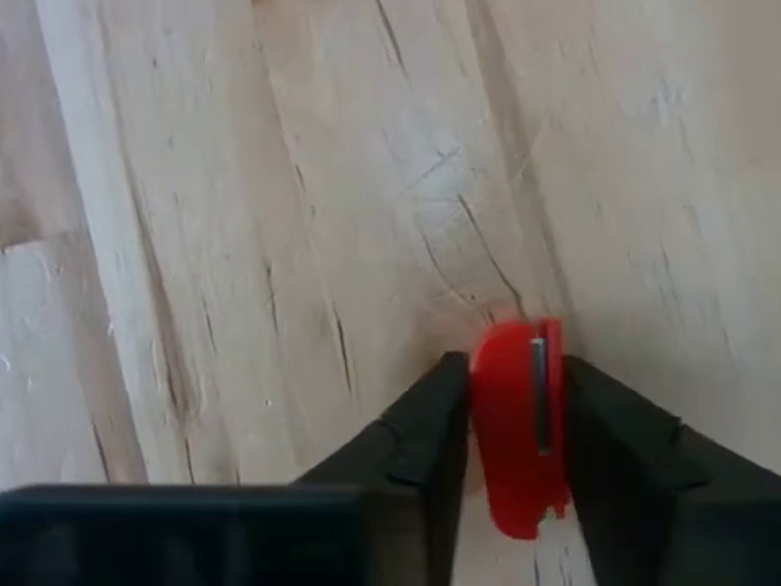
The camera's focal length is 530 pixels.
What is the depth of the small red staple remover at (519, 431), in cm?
10.4
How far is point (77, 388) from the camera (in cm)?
10.5
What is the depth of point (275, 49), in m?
0.106
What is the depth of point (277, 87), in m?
0.106
